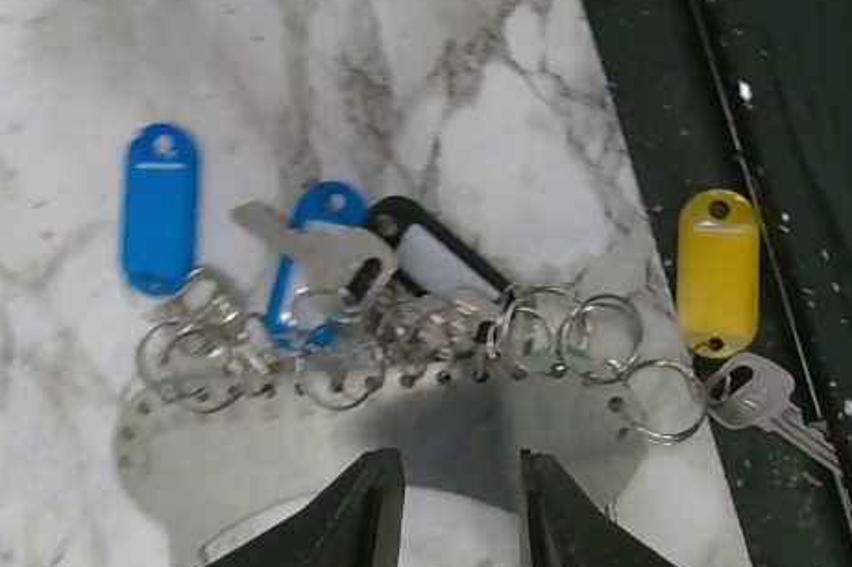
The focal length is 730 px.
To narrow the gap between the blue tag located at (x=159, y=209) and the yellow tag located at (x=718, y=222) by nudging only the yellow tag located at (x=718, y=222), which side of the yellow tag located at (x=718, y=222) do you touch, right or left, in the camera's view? right
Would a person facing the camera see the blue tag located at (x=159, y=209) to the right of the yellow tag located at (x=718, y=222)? yes
